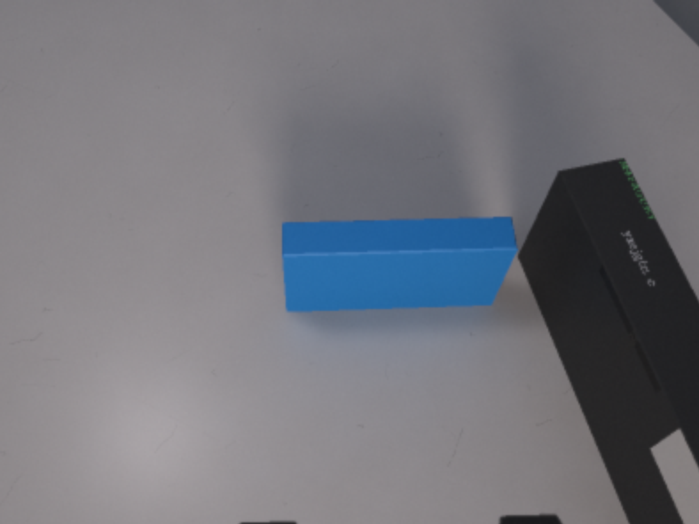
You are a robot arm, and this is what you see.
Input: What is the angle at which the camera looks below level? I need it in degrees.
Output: around 60°
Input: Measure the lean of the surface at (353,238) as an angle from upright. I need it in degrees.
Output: around 90°
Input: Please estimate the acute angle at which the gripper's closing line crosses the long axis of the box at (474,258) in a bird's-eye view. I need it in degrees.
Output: around 2°
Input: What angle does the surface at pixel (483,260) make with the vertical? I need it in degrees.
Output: around 0°
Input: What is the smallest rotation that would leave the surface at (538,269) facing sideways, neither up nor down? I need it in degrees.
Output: around 0°
